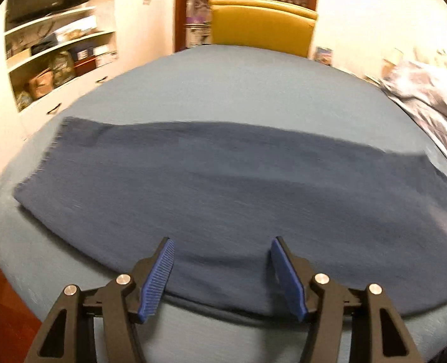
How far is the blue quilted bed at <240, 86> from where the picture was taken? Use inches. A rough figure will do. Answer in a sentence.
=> The depth of the blue quilted bed at <240, 86> is 17 inches.
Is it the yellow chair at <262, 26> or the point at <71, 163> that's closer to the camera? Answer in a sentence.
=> Comparing the yellow chair at <262, 26> with the point at <71, 163>, the nearer to the camera is the point at <71, 163>.
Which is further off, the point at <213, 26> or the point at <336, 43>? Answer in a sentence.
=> Checking the point at <213, 26> against the point at <336, 43>, the farther from the camera turns out to be the point at <336, 43>.
